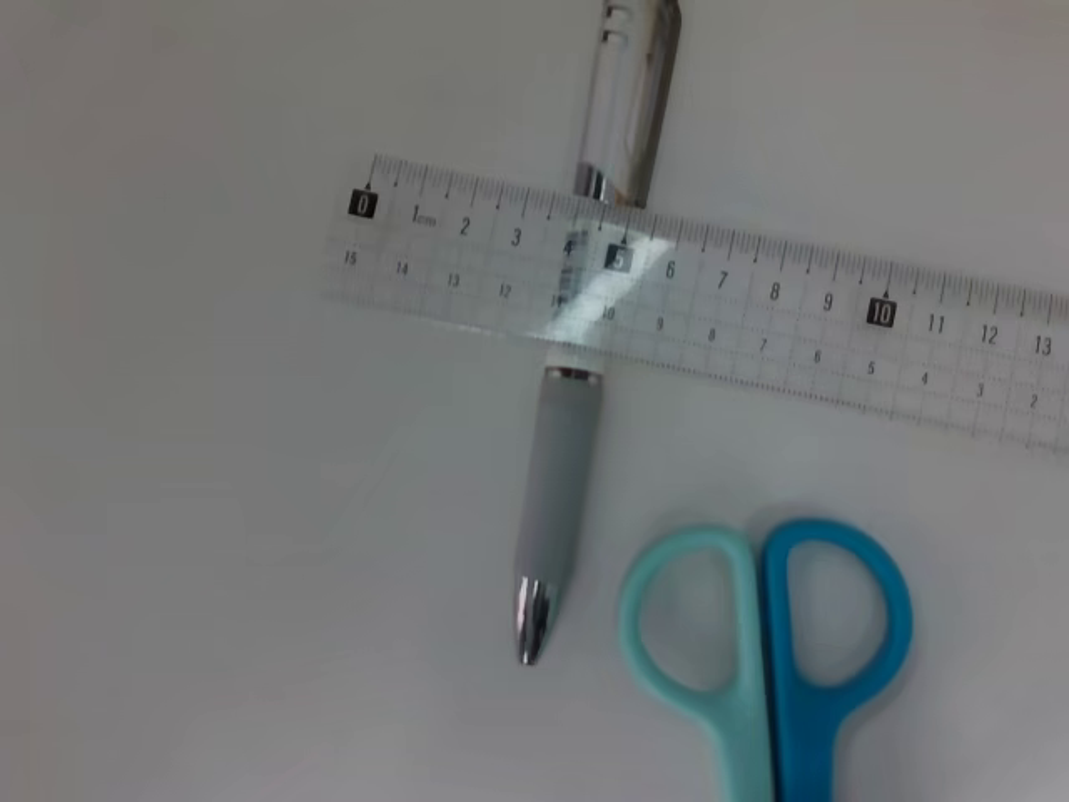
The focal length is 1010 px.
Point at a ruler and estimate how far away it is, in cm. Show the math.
Position in the image: (719, 308)
Opposite edges: (691, 373), (723, 228)
Apparent size = √((723 − 691)² + (373 − 228)²) = 148 px
True size ≈ 2.9 cm
Depth = focal length × true size ÷ apparent size = 1010 × 2.9 ÷ 148 = 19.8 cm
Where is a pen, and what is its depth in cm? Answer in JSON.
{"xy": [560, 485], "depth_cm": 19.5}
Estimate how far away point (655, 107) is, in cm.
20.1
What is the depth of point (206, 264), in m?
0.208
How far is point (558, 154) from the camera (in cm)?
20.3
